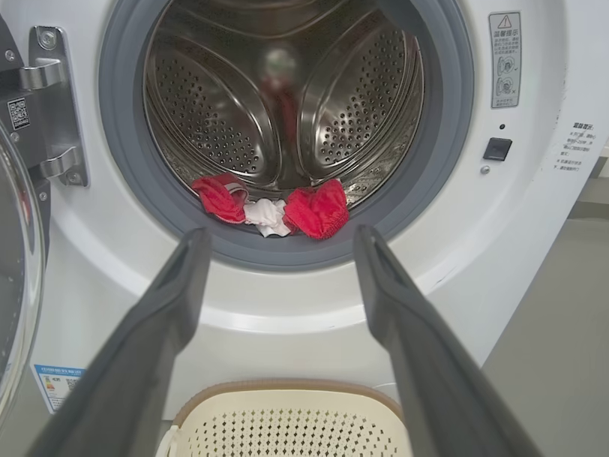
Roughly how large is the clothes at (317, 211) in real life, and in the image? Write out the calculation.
True size ≈ 7.7 cm
Endpoints: (285, 221), (346, 204)
Size in pixels = √((346 − 285)² + (221 − 204)²) = 63 px
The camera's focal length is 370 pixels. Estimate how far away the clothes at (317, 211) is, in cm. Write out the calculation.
Distance from the camera = focal length × true size ÷ size in pixels = 370 × 7.7 ÷ 63 = 45.2 cm
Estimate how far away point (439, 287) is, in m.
0.42
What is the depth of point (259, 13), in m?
0.59
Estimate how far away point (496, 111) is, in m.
0.34
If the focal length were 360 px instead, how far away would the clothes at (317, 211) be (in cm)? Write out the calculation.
Distance from the camera = focal length × true size ÷ size in pixels = 360 × 7.7 ÷ 63 = 44.0 cm
